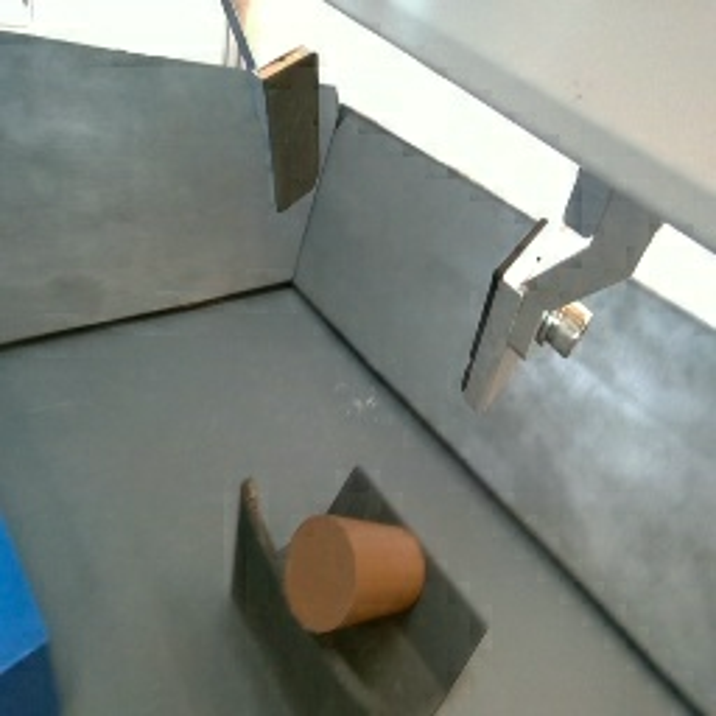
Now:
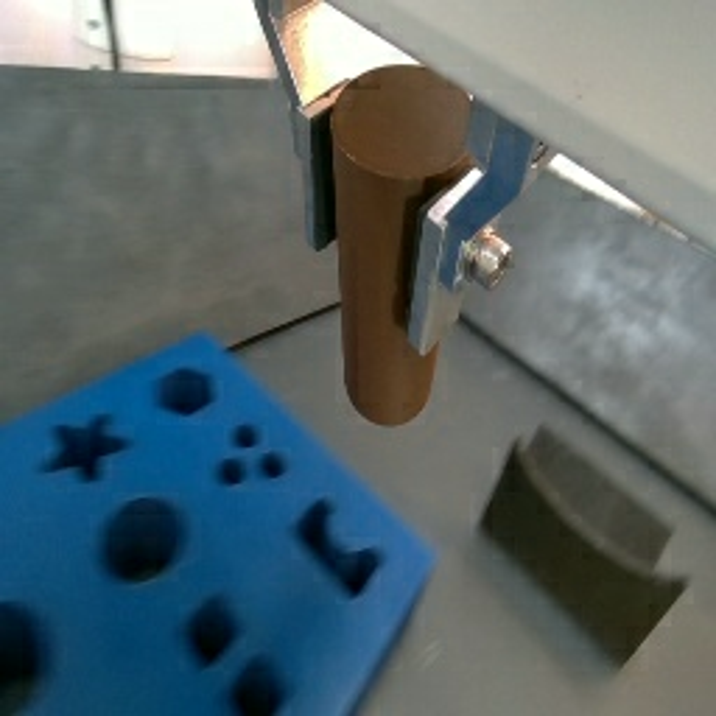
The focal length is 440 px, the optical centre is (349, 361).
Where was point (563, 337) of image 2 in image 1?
[442, 365]
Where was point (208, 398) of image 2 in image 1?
out of view
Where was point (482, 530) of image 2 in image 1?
[234, 598]
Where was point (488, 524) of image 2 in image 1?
[239, 593]
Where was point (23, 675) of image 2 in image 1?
out of view
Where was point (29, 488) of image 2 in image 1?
out of view
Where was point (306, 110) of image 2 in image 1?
moved
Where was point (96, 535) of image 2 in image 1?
out of view
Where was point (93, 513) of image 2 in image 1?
out of view
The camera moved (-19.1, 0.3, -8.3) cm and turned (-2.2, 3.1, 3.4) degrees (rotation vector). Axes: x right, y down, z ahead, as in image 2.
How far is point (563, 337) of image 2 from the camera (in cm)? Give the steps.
Match in image 1: (442, 365)
Lens distortion: small
With the camera's turn undone = (442, 365) rotated by (2.2, -3.1, -3.4) degrees = (417, 343)
Disparity in x = 417 - 563 = -146 px
Pixels from centre = 417 - 349 = 68 px
Depth = (focal length * move right - pixels from centre * move ahead) / disparity = (440 * (-19.1) - 68 * (-8.3)) / (-146) = (-8404 - (-564.4)) / (-146) = -7839.6 / (-146) = 53.7 cm
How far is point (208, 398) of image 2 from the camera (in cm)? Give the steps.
Match in image 1: out of view, so can't triangulate
Depth by eye ~ 33.3 cm
